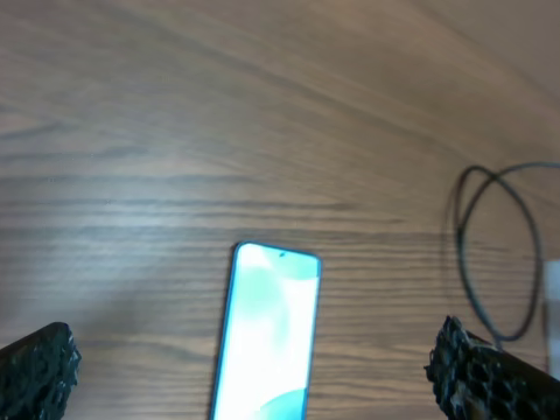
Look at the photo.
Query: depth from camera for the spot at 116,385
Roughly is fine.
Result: About 22cm
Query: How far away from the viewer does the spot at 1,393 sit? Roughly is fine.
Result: About 7cm
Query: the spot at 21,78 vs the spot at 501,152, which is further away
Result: The spot at 501,152
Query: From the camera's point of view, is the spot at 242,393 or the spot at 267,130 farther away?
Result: The spot at 267,130
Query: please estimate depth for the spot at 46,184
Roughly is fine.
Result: About 21cm
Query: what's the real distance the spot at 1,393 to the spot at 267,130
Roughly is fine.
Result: About 26cm
